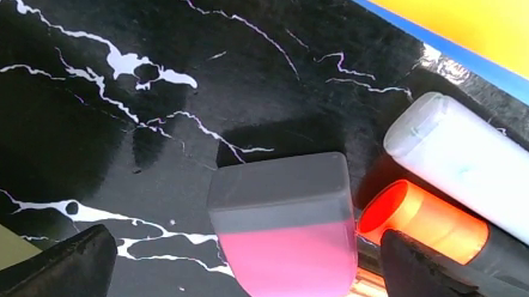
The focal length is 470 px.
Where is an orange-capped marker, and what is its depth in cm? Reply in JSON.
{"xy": [407, 208], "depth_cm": 14.5}
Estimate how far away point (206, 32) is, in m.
0.13
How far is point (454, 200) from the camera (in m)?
0.15
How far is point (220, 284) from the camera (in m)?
0.20
